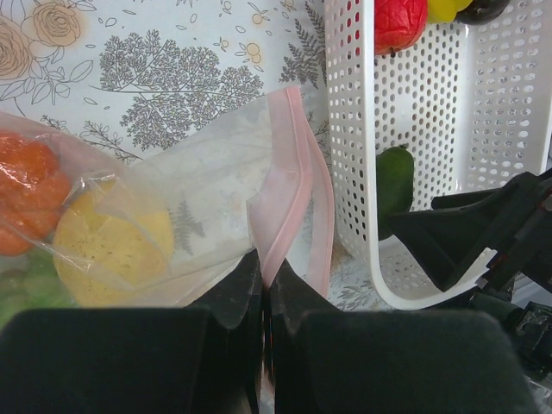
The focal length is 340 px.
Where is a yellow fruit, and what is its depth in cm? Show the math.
Location: (102, 246)
Opposite edges: (59, 275), (162, 210)
Size in the image = sqrt((162 - 59)^2 + (275 - 210)^2) = 122 px
Actual size: about 9.0 cm
Distance = focal length * actual size / size in the image = 340 * 9.0 / 122 = 25.1 cm
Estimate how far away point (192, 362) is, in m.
0.030
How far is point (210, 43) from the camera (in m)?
0.267
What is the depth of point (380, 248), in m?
0.396
